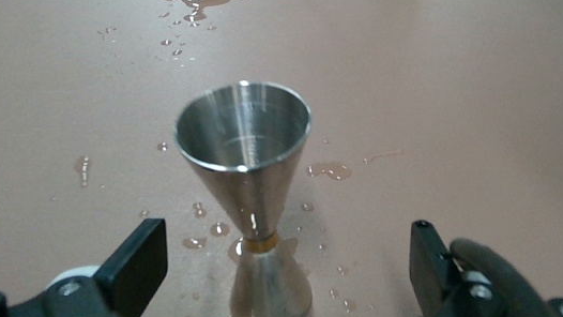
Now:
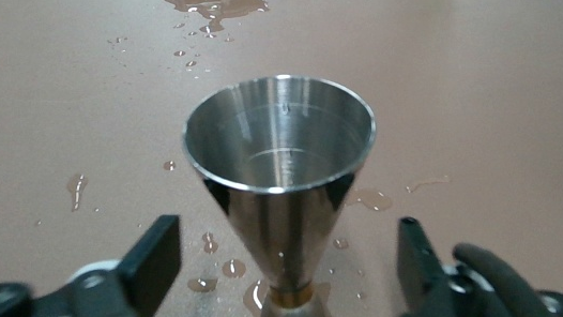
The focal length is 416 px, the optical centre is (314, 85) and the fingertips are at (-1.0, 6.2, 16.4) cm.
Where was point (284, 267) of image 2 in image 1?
[254, 223]
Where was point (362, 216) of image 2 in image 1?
[326, 185]
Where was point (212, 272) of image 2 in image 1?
[202, 233]
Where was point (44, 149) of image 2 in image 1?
[50, 135]
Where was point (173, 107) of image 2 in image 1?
[163, 94]
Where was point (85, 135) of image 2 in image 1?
[85, 122]
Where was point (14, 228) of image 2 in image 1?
[33, 204]
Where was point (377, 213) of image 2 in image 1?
[338, 182]
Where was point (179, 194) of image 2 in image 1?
[171, 171]
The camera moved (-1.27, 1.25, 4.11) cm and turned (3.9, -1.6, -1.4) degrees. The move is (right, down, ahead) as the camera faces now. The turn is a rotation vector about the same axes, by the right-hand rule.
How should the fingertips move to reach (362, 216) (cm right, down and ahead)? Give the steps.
In image 1: (326, 185)
Lens distortion: small
Without the rotation = (326, 185) rotated by (-3.9, 1.6, 1.4) degrees = (335, 216)
Parallax in x = 335 - 362 = -27 px
Pixels from centre = 335 - 314 = 21 px
Depth = (focal length * move right - pixels from centre * move ahead) / parallax = (416 * (-1.27) - 21 * 4.11) / (-27) = (-528.32 - 86.31) / (-27) = -614.63 / (-27) = 22.8 cm
Right of the camera = (x - centre x) * depth / focal length = (362 - 314) * 22.8 / 416 = 2.6 cm
Down from the camera = (y - centre y) * depth / focal length = (216 - 85) * 22.8 / 416 = 7.2 cm
Offset = (right, down, depth) - fingertips = (2.6, 7.2, 22.8) - (-1.0, 6.2, 16.4) = (3.6, 1.0, 6.4) cm
Between the fingers? no
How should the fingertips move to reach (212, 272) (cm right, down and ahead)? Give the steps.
In image 1: (202, 233)
Lens distortion: small
Without the rotation = (202, 233) rotated by (-3.9, 1.6, 1.4) degrees = (208, 262)
Parallax in y = 262 - 272 = -10 px
Pixels from centre = 262 - 85 = 177 px
Depth = (focal length * move down - pixels from centre * move ahead) / parallax = (416 * 1.25 - 177 * 4.11) / (-10) = (520 - 727.47) / (-10) = -207.47 / (-10) = 20.7 cm
Right of the camera = (x - centre x) * depth / focal length = (212 - 314) * 20.7 / 416 = -5.1 cm
Down from the camera = (y - centre y) * depth / focal length = (272 - 85) * 20.7 / 416 = 9.3 cm
Offset = (right, down, depth) - fingertips = (-5.1, 9.3, 20.7) - (-1.0, 6.2, 16.4) = (-4.1, 3.1, 4.3) cm
Between the fingers? no
